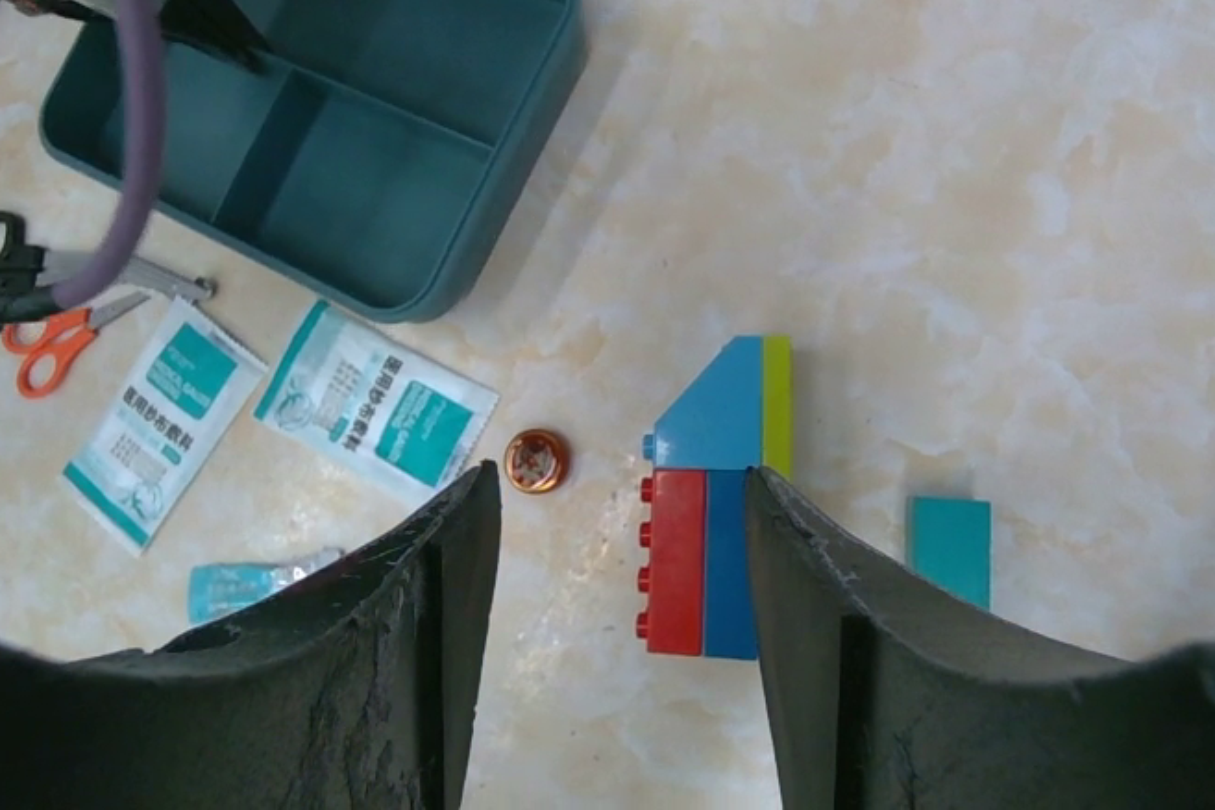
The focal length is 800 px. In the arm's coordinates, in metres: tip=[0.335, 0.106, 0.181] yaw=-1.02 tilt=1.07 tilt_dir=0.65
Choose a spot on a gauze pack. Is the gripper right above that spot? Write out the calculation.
Gauze pack: pixel (378, 407)
Spot straight below the gripper: (696, 502)
Gap right in the image ~ -0.139 m
Gap up in the image ~ 0.042 m
Image right, in the arm's axes = (cos(yaw), sin(yaw)) = (cos(-1.02), sin(-1.02)) = (0.523, -0.852)
Image up, in the arm's axes = (-sin(yaw), cos(yaw)) = (0.852, 0.523)
Move = gap right * image right + gap up * image up = -0.139 * (0.523, -0.852) + 0.042 * (0.852, 0.523) = (-0.037, 0.140) m
New position = tip + move = (0.335, 0.106) + (-0.037, 0.140) = (0.298, 0.246) m
Distance to move = sqrt((-0.037)**2 + 0.140**2) = 0.145 m
Lined up (within 0.02 m)? 0.145 >= 0.02, so no
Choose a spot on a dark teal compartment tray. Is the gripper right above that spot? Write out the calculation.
Dark teal compartment tray: pixel (350, 158)
Spot straight below the gripper: (696, 502)
Gap right in the image ~ -0.156 m
Gap up in the image ~ 0.155 m
Image right, in the arm's axes = (cos(yaw), sin(yaw)) = (cos(-1.02), sin(-1.02)) = (0.523, -0.852)
Image up, in the arm's axes = (-sin(yaw), cos(yaw)) = (0.852, 0.523)
Move = gap right * image right + gap up * image up = -0.156 * (0.523, -0.852) + 0.155 * (0.852, 0.523) = (0.050, 0.214) m
New position = tip + move = (0.335, 0.106) + (0.050, 0.214) = (0.385, 0.320) m
Distance to move = sqrt(0.050**2 + 0.214**2) = 0.220 m
Lined up (within 0.02 m)? 0.220 >= 0.02, so no
